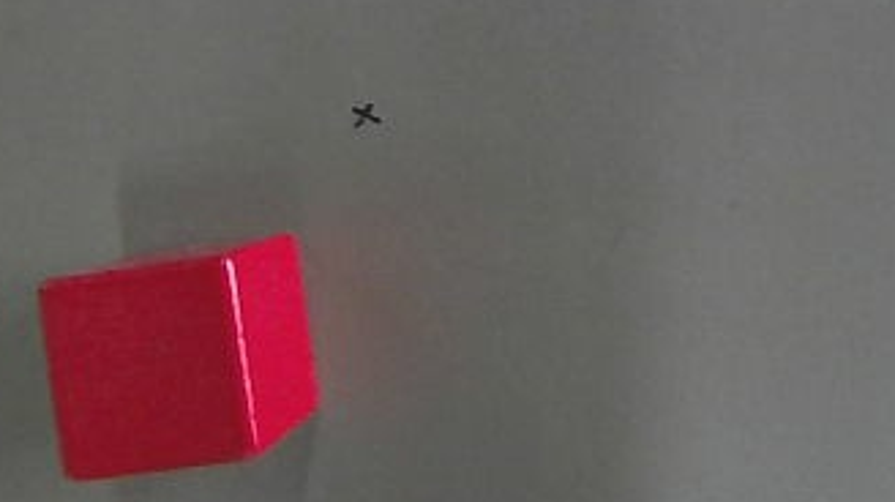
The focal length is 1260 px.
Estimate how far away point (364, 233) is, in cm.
35.0
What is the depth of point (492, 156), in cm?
34.8
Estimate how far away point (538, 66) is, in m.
0.347
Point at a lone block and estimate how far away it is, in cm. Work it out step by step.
Location: (178, 356)
Edges: (51, 378), (313, 341)
Span in pixels = sqrt((313 - 51)**2 + (378 - 341)**2) = 265 px
True span ~ 6.6 cm
Depth = focal length * true span / span in pixels = 1260 * 6.6 / 265 = 31.4 cm
